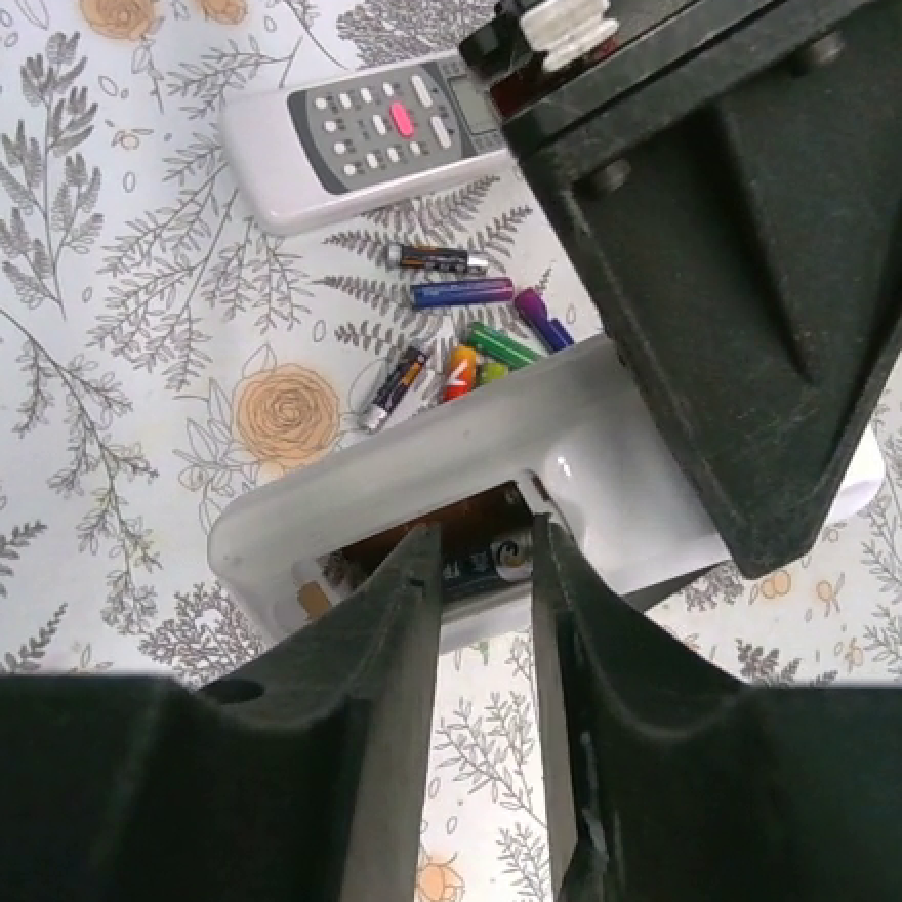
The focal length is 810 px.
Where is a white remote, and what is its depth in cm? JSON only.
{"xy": [335, 150], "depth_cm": 31.2}
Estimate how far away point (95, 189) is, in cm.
29.9
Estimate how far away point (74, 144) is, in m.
0.30
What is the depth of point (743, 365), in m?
0.12
